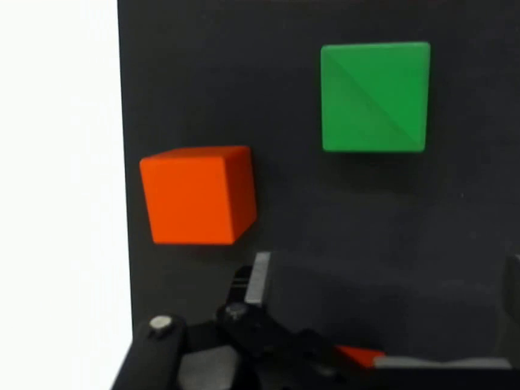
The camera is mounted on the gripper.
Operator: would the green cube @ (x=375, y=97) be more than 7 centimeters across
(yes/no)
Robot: no
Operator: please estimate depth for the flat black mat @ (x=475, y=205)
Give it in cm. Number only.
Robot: 24.9
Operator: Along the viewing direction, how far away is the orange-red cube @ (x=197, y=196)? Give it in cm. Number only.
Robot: 22.2
